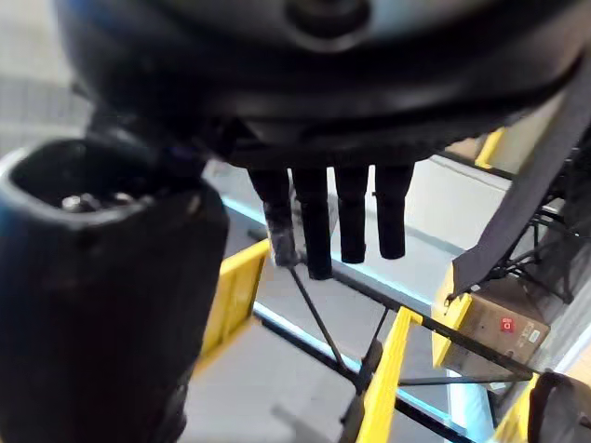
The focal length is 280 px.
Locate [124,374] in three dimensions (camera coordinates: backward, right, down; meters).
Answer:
(-0.059, -0.036, 0.032)

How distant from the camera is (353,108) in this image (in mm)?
54

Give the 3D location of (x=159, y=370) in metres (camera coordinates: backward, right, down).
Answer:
(-0.066, -0.032, 0.035)

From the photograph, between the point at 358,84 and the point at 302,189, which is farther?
the point at 302,189

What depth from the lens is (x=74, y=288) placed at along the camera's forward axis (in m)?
0.048

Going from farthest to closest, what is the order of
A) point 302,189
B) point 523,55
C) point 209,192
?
point 302,189, point 209,192, point 523,55

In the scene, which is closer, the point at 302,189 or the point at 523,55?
the point at 523,55

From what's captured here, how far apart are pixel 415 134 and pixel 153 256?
0.198 feet

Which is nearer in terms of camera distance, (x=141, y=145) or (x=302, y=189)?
(x=141, y=145)

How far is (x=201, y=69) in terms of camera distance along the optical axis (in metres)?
0.049

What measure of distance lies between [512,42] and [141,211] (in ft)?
0.231

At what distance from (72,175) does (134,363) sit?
0.040 m

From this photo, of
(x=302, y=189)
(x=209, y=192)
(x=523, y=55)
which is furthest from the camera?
(x=302, y=189)

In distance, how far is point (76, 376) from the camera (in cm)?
5.3

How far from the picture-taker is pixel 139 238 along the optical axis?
0.054 m

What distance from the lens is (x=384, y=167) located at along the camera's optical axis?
0.376 feet

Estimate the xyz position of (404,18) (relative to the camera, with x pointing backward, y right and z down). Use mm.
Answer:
(-43, 17, -31)

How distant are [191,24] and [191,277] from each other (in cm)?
4.9

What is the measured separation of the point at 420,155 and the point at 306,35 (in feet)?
0.157

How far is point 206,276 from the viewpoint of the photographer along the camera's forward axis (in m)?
0.070

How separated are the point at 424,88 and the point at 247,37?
0.032 metres

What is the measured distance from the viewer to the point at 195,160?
62mm

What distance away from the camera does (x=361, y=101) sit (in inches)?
2.08
